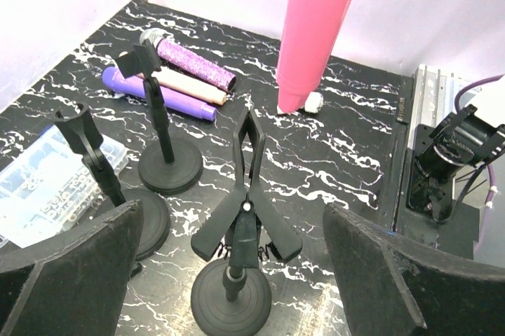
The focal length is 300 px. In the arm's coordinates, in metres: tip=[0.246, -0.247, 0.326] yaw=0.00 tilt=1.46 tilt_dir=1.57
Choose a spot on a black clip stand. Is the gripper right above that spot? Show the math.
Black clip stand: at (230, 304)
Spot straight below the gripper: (231, 206)
Offset right in the picture: about 0.011 m
Offset up in the picture: about 0.006 m, after correcting for the viewing angle (in raw pixels, the point is below the landing spot)
Picture right, in the arm's axes = (cos(yaw), sin(yaw)) = (cos(0.00), sin(0.00)) = (1.000, 0.000)
Picture up, in the arm's axes = (-sin(yaw), cos(yaw)) = (0.000, 1.000)
Move = offset right * picture right + offset up * picture up = 0.011 * (1.000, 0.000) + 0.006 * (0.000, 1.000) = (0.011, 0.006) m
Target = tip + move = (0.246, -0.247) + (0.011, 0.006) = (0.257, -0.241) m
Distance to move = sqrt(0.011^2 + 0.006^2) = 0.013 m
Lined up (within 0.02 m)? 0.013 < 0.02, so yes
